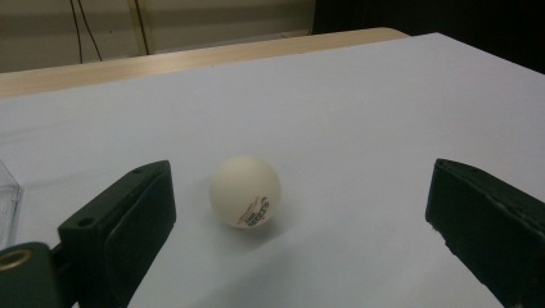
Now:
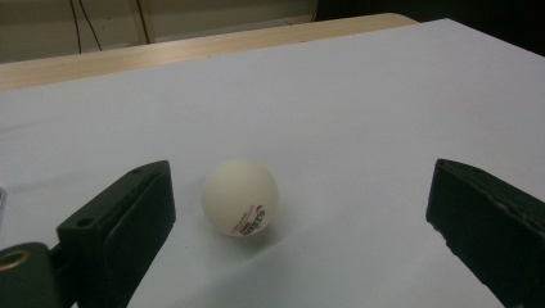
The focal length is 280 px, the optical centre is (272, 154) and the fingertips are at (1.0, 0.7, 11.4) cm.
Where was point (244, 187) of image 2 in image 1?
[249, 181]
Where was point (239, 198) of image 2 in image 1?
[245, 191]
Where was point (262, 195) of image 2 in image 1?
[267, 188]
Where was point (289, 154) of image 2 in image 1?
[290, 156]
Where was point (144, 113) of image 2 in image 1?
[148, 117]
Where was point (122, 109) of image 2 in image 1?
[128, 114]
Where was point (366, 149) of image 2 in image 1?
[365, 152]
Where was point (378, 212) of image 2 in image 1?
[377, 209]
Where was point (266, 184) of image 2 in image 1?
[270, 178]
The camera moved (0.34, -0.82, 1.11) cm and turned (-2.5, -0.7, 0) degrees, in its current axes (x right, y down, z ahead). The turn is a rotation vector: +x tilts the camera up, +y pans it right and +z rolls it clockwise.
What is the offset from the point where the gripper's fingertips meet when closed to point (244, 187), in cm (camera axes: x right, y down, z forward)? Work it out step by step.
Match in image 1: (249, 181)
Lens distortion: small
Without the rotation = (249, 181) rotated by (2.5, 0.7, 0) degrees = (253, 169)
Disparity in y = 169 - 187 = -18 px
Pixels from centre = 169 - 154 = 15 px
Depth = (focal length * move down - pixels from centre * move ahead) / disparity = (280 * (-0.82) - 15 * 1.11) / (-18) = (-229.6 - 16.65) / (-18) = -246.25 / (-18) = 13.7 cm
Right of the camera = (x - centre x) * depth / focal length = (244 - 272) * 13.7 / 280 = -1.4 cm
Down from the camera = (y - centre y) * depth / focal length = (187 - 154) * 13.7 / 280 = 1.6 cm
From the fingertips = (right, down, depth) - fingertips = (-1.4, 1.6, 13.7) - (1.0, 0.7, 11.4) = (-2.4, 0.9, 2.3) cm
Is that point where the fingertips would close? no
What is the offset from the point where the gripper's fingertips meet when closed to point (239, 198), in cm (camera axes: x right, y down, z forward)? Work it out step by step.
Match in image 1: (245, 191)
Lens distortion: small
Without the rotation = (245, 191) rotated by (2.5, 0.7, 0) degrees = (249, 179)
Disparity in y = 179 - 198 = -19 px
Pixels from centre = 179 - 154 = 25 px
Depth = (focal length * move down - pixels from centre * move ahead) / disparity = (280 * (-0.82) - 25 * 1.11) / (-19) = (-229.6 - 27.75) / (-19) = -257.35 / (-19) = 13.5 cm
Right of the camera = (x - centre x) * depth / focal length = (239 - 272) * 13.5 / 280 = -1.6 cm
Down from the camera = (y - centre y) * depth / focal length = (198 - 154) * 13.5 / 280 = 2.1 cm
From the fingertips = (right, down, depth) - fingertips = (-1.6, 2.1, 13.5) - (1.0, 0.7, 11.4) = (-2.6, 1.4, 2.1) cm
Is that point where the fingertips would close? no
